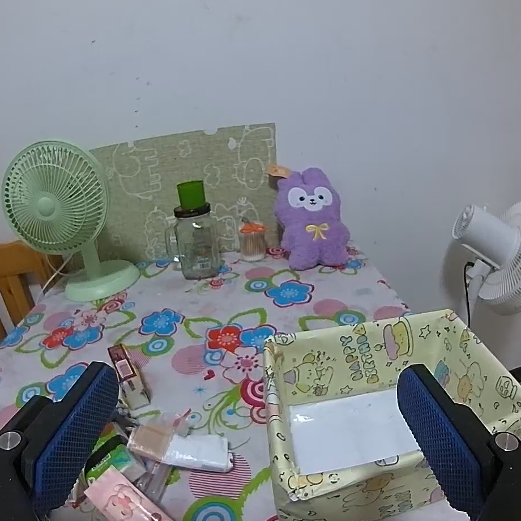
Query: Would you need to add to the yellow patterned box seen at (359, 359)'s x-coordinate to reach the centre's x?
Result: no
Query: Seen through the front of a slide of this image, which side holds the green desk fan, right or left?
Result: left
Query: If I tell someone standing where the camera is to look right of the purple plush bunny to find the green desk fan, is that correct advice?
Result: no
